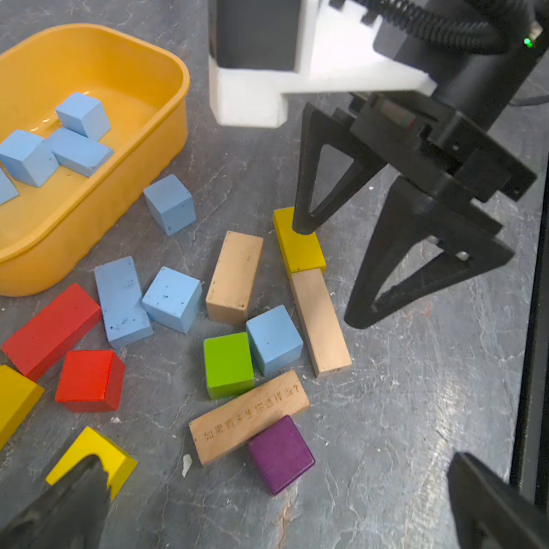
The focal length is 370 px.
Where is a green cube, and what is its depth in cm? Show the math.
Position in the image: (229, 365)
Endpoints: (205, 370), (252, 361)
Apparent size = sqrt((252 - 205)^2 + (370 - 361)^2) = 48 px
True size ≈ 2.9 cm
Depth = focal length * true size / apparent size = 370 * 2.9 / 48 = 22.4 cm
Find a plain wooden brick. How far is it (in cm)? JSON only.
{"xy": [319, 322], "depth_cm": 26.8}
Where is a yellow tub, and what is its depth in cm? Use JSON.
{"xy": [11, 277], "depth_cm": 24.4}
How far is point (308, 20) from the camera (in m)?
0.12
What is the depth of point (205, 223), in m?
0.33
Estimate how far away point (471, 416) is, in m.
0.25
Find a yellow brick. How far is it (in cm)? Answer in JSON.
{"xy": [301, 254], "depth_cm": 29.6}
